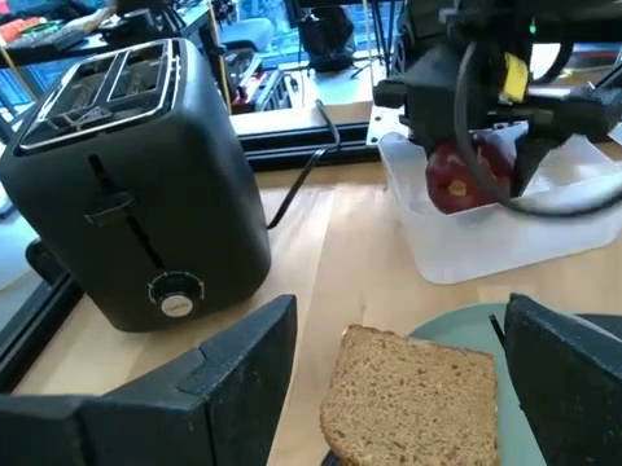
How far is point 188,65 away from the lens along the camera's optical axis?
0.36 meters

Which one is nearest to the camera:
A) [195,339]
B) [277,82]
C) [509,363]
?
[509,363]

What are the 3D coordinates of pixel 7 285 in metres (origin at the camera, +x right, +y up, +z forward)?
(-1.348, -0.235, 2.015)

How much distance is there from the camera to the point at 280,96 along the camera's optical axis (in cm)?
235.6

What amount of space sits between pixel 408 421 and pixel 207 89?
0.965ft

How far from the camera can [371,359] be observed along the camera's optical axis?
27.0cm

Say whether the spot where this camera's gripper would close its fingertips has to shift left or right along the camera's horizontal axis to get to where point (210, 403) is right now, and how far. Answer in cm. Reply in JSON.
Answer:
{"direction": "left", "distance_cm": 3.6}

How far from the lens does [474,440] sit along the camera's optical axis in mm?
227

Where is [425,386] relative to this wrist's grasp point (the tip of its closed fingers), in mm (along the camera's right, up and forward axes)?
(50, -76, 146)

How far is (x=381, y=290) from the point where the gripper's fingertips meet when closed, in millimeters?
254

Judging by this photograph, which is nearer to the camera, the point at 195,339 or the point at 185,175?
the point at 185,175

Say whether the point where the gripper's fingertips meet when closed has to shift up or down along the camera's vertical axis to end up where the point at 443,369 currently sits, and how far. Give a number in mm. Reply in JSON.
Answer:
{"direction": "down", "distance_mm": 68}

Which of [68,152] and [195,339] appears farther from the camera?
[195,339]

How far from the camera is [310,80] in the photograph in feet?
9.54

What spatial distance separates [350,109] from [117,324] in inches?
16.40

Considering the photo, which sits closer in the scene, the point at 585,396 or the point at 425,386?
the point at 585,396

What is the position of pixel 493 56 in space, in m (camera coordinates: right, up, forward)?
(0.112, 0.109, 0.246)

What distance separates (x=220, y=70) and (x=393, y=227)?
6.307ft

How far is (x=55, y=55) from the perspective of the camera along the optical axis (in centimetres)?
180.4

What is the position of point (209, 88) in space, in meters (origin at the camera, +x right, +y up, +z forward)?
(-0.085, 0.122, 0.367)

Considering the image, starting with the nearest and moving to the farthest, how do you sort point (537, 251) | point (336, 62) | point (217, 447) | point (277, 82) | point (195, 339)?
point (217, 447) → point (537, 251) → point (195, 339) → point (277, 82) → point (336, 62)

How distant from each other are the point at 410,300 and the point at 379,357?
0.276ft

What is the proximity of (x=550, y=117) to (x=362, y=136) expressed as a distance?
1.009ft

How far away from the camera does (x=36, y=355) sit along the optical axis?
39.9 cm

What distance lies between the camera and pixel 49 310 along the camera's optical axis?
0.42m

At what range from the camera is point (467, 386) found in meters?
0.25

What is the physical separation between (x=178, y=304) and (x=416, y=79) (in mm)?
240
